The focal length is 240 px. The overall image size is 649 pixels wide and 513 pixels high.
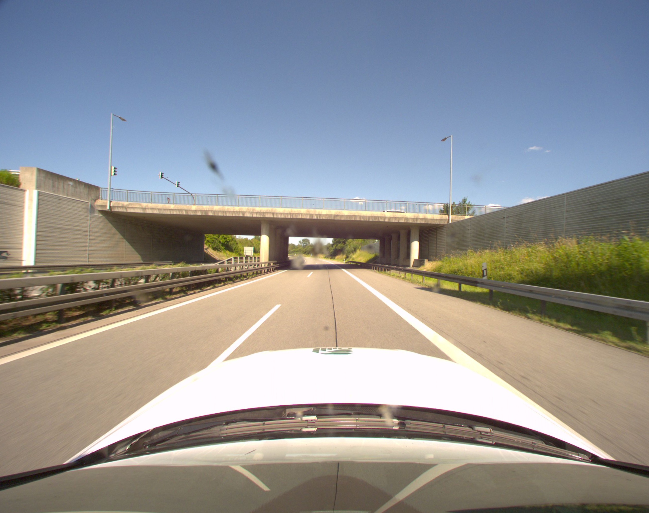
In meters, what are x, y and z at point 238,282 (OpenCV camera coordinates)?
(-5.94, 1.80, 15.85)

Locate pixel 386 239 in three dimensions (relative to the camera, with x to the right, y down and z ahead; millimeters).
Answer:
(8970, -2411, 37835)

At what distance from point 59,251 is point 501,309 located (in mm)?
29722

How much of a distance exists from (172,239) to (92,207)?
1219cm

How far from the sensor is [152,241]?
30.4 metres

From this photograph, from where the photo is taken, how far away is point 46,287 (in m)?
6.13

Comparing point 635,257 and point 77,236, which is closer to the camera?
point 635,257

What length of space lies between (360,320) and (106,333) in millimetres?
5594

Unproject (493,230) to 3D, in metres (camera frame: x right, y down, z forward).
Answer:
(12.00, -1.76, 17.77)

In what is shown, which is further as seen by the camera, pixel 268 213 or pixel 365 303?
pixel 268 213

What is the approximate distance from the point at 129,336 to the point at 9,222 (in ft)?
73.3

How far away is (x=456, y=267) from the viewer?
17.1 meters

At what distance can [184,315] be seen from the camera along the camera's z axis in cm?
680

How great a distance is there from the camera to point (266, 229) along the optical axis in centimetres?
2600

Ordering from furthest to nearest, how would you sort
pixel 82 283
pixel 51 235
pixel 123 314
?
pixel 51 235 > pixel 123 314 > pixel 82 283

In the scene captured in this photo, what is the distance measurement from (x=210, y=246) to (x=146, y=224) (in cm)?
2496

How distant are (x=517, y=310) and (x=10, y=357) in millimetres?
10821

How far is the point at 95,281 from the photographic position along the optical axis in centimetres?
674

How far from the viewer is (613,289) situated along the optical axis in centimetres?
771

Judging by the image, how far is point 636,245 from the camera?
27.1 feet

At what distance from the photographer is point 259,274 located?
2217cm

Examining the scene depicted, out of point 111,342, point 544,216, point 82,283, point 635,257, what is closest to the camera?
point 111,342

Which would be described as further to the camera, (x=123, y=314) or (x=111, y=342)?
(x=123, y=314)
